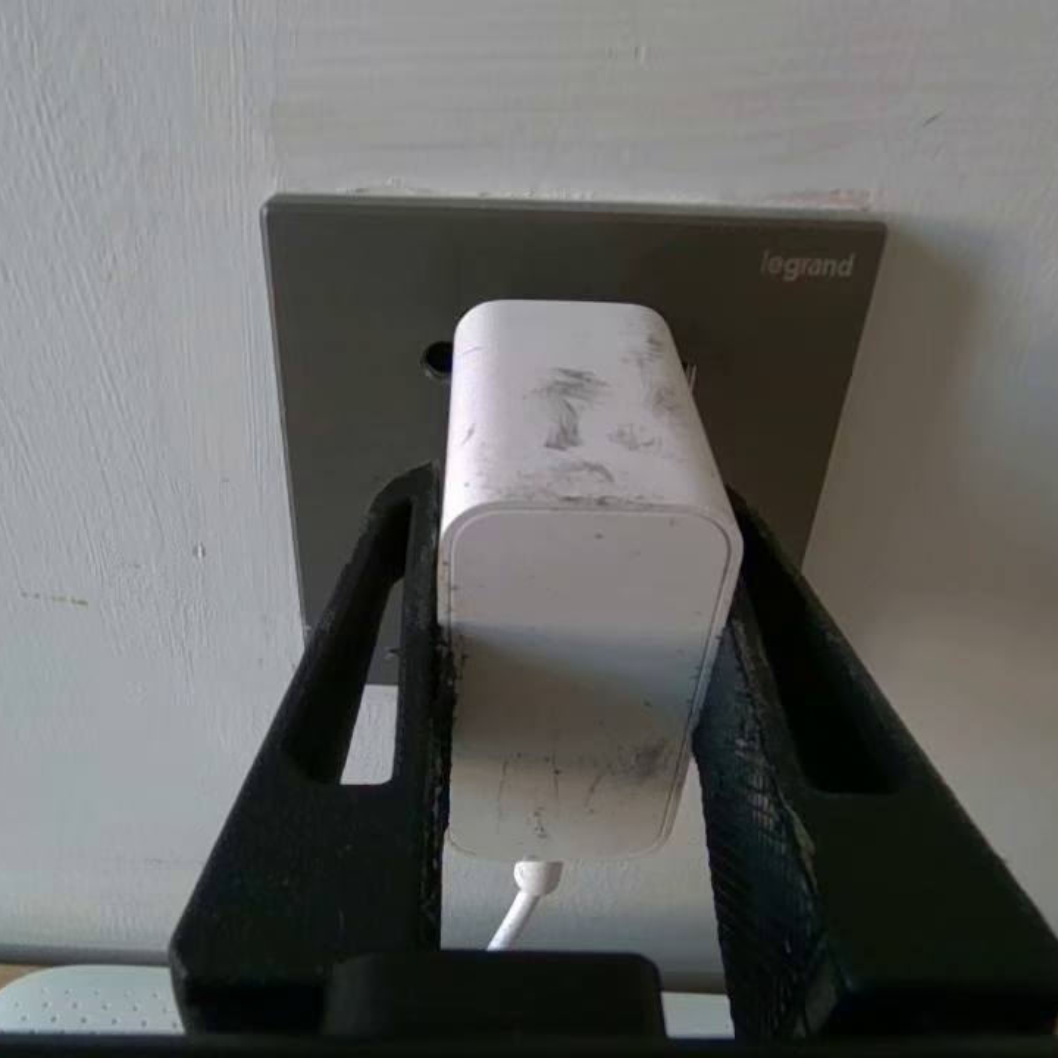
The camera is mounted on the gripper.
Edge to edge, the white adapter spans three centimetres.
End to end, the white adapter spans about seven centimetres.
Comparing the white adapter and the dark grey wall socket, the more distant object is the dark grey wall socket.
